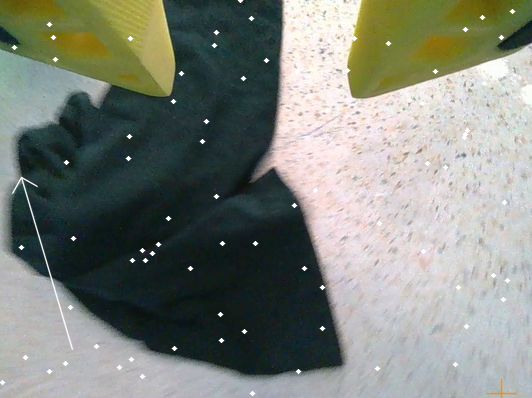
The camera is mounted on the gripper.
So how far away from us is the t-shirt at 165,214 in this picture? About 23.9 centimeters.
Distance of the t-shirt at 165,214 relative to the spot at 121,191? About 3.6 centimeters.
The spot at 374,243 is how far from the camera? About 23.7 centimeters.
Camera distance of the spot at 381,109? About 23.8 centimeters.
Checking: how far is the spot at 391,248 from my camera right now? About 23.2 centimeters.
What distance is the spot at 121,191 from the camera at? About 23.3 centimeters.
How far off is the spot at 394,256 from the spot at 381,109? About 10.9 centimeters.
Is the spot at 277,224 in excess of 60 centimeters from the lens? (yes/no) No.
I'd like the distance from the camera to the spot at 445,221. About 21.9 centimeters.
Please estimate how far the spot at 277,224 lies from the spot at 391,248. About 8.7 centimeters.
